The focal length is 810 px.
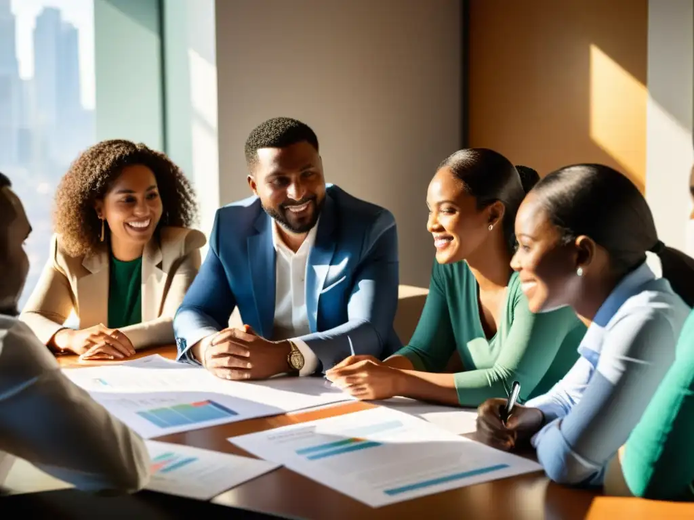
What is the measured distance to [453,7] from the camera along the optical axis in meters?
3.86

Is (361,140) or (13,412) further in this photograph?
(361,140)

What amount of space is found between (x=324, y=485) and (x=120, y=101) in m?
2.69

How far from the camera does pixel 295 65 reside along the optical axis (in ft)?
11.0

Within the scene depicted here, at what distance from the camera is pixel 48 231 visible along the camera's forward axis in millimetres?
2455

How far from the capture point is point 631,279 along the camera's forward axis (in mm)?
901

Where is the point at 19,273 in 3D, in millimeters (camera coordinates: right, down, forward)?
(-365, 16, 901)

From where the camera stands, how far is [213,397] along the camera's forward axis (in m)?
1.51

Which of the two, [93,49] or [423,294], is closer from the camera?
[423,294]

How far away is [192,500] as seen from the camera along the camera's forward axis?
3.31ft

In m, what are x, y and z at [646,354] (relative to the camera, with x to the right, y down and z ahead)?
(0.33, 0.10, 0.89)

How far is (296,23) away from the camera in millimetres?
3346

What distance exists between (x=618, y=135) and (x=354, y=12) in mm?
1245

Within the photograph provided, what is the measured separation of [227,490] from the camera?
1037mm

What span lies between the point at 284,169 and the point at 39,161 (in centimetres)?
71

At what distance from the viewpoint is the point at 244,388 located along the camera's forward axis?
5.24ft

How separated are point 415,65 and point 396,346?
2.11 meters

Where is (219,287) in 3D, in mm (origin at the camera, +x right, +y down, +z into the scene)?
(-339, 73, 2152)

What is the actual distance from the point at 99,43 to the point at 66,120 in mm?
475

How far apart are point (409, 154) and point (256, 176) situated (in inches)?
72.6

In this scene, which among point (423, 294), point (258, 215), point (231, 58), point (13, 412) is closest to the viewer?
point (13, 412)

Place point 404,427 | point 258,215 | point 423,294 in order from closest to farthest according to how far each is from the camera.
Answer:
1. point 404,427
2. point 258,215
3. point 423,294

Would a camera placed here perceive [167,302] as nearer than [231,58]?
Yes
